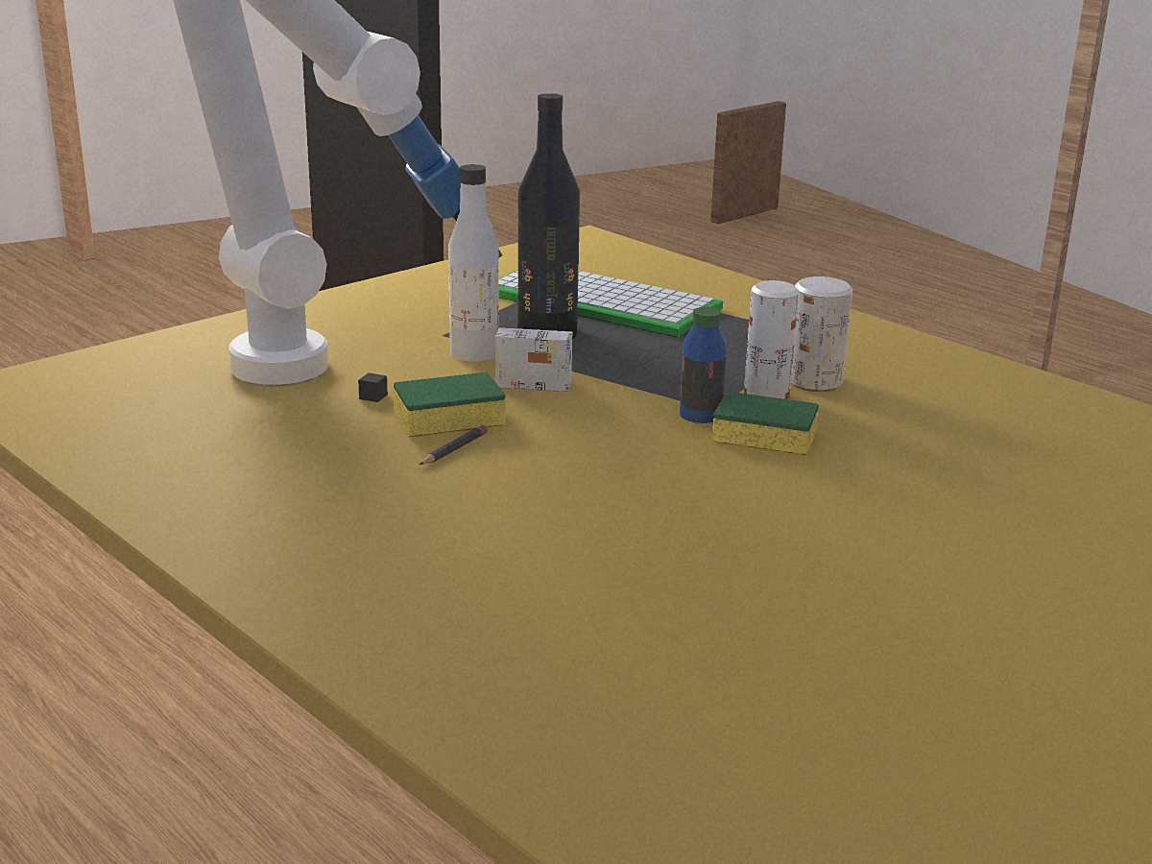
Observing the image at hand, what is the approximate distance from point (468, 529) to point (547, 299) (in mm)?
500

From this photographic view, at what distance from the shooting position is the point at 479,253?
5.525ft

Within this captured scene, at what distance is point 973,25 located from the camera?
4674 mm

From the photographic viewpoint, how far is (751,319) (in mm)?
1609

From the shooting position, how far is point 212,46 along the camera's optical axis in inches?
58.56

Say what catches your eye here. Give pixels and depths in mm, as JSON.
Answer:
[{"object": "sponge", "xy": [765, 422], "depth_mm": 1512}, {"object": "can", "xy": [821, 333], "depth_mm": 1640}]

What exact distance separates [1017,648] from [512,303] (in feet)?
3.097

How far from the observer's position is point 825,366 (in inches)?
65.24

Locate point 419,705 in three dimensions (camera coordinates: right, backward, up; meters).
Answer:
(-0.120, -1.093, -0.208)

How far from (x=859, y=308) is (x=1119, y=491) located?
285.5cm

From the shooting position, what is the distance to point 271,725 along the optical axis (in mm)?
2335

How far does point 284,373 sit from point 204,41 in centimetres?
37.8

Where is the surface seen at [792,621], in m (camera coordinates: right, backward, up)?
(0.183, -1.213, -0.160)

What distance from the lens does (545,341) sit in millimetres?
1635

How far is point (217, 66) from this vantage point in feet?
4.916

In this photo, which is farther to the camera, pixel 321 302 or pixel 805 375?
pixel 321 302

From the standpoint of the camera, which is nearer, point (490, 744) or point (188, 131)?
point (490, 744)

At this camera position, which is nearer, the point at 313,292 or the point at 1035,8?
the point at 313,292
